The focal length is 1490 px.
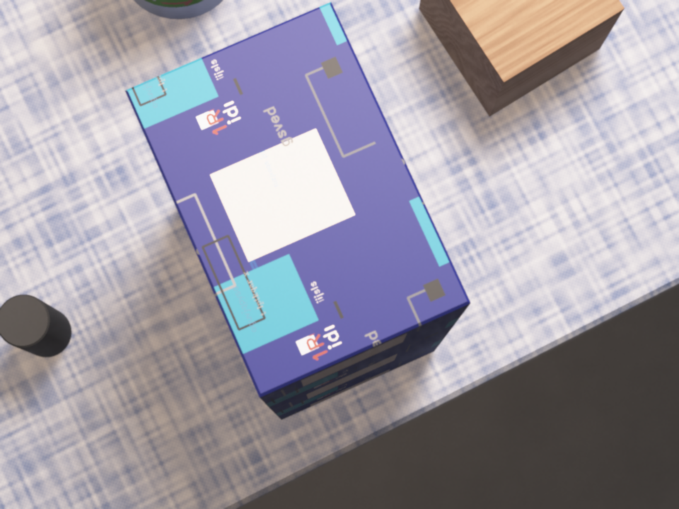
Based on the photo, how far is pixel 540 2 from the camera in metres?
0.527

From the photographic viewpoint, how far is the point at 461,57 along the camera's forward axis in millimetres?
560

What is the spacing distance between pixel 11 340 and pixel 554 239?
205 mm

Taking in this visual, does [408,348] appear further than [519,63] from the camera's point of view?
No

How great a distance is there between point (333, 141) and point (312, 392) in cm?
10.1

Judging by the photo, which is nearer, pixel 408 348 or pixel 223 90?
pixel 223 90

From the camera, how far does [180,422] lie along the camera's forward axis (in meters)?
0.556

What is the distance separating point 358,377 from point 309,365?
10.8 cm

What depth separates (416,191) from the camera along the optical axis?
1.339 ft

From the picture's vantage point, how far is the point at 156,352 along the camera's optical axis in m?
0.560

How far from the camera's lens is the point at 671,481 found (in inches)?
49.62

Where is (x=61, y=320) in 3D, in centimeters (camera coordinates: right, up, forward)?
(-10.1, -2.4, 54.2)

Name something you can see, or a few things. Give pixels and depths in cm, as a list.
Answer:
- cylinder [34, 326]: 51.7 cm

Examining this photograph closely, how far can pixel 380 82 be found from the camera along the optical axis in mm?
575

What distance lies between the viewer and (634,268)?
56.4 cm

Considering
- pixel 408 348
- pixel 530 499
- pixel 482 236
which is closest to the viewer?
pixel 408 348

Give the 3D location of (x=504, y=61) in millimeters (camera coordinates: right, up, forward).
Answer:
(58, 68, 524)

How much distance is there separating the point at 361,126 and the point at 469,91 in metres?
0.172
